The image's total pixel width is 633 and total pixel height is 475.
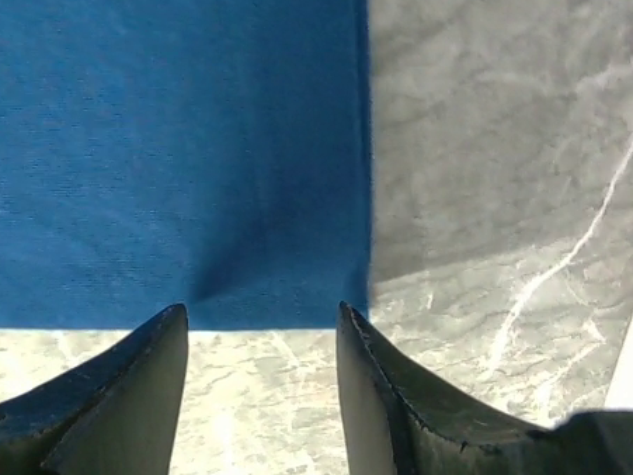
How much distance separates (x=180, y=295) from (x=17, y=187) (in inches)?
2.08

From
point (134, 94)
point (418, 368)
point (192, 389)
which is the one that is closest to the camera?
point (418, 368)

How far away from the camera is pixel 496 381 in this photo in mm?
190

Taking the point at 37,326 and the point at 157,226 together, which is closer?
the point at 157,226

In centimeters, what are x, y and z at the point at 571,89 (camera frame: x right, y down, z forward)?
(5.6, -3.2, 12.5)

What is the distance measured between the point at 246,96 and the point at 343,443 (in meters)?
0.147

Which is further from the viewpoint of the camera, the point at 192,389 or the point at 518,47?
the point at 192,389

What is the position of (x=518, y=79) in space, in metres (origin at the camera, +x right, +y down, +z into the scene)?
(0.044, -0.034, 0.123)

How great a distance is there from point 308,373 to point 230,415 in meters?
0.038

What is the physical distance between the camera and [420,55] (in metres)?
0.119

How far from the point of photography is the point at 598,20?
0.115m

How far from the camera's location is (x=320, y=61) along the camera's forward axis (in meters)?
0.119

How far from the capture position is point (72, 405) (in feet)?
0.261

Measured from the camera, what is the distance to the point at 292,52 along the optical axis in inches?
4.62

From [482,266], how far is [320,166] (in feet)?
0.184

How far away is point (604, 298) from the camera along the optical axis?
6.53 inches

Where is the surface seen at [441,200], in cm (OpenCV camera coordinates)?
(3.1, -0.9, 14.3)

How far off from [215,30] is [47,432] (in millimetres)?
83

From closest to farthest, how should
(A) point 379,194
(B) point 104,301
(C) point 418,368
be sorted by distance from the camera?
(C) point 418,368 → (A) point 379,194 → (B) point 104,301

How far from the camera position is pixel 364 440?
3.82 inches

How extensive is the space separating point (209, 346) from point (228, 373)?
15mm

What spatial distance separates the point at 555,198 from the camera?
14.3 centimetres

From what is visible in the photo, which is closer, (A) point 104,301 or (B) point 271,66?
(B) point 271,66
